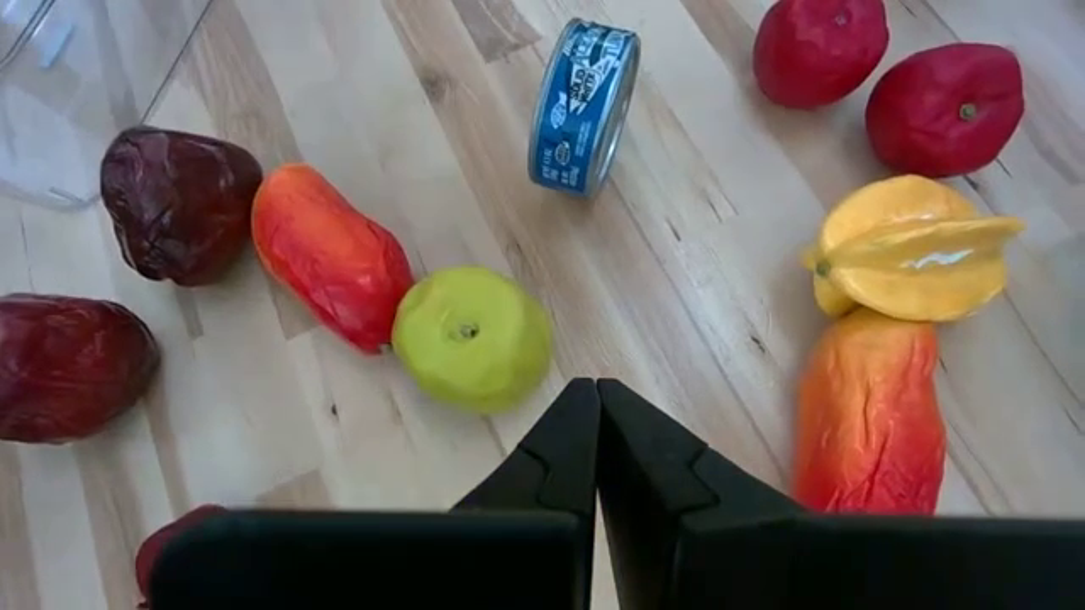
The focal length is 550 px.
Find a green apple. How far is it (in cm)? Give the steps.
Position in the image: (472, 344)
Edges: (411, 288), (532, 389)
Apparent size = √((532 - 411)² + (389 - 288)²) = 158 px
Physical size ≈ 7.2 cm
Distance = focal length × physical size / apparent size = 550 × 7.2 / 158 = 25.1 cm
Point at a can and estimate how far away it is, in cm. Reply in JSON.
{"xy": [585, 94], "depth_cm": 25.4}
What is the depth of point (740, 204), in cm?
31.6
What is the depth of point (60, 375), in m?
0.252
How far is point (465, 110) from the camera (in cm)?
34.6
